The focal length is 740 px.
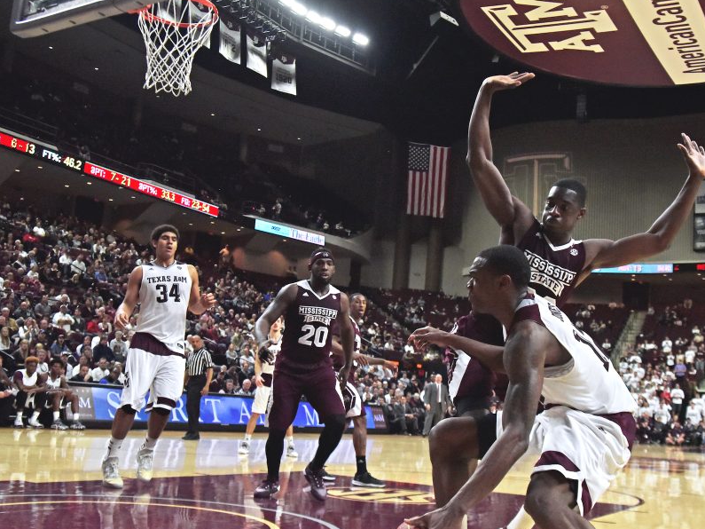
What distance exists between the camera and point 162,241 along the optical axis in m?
6.22

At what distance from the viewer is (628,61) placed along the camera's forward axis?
1315 centimetres

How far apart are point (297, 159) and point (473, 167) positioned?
1283 inches

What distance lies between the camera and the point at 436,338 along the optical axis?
9.91 ft

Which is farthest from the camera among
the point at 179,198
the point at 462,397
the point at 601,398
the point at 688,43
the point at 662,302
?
the point at 662,302

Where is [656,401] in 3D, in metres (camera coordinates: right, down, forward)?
(8.78, 3.95, 20.68)

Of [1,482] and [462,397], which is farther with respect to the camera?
[1,482]

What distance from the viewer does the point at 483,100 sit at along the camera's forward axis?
3.71 meters

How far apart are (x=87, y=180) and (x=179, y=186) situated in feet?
12.3

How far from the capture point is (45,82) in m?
27.8

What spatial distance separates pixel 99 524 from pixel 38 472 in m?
2.65

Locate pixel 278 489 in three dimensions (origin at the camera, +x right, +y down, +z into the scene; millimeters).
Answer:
(-600, 1850, 6133)

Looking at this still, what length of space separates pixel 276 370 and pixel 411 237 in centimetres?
3034

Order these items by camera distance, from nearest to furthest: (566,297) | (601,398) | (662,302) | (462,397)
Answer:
1. (601,398)
2. (462,397)
3. (566,297)
4. (662,302)

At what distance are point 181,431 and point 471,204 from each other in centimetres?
2306

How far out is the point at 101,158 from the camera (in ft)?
83.5

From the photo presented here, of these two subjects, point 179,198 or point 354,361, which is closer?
point 354,361

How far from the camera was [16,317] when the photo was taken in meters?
15.5

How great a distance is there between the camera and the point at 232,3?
2327 cm

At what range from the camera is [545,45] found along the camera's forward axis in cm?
1345

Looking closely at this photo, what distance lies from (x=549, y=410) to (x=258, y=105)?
1170 inches

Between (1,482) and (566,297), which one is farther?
(1,482)

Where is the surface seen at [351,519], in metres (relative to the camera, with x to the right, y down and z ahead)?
(0.00, 1.67, 4.85)
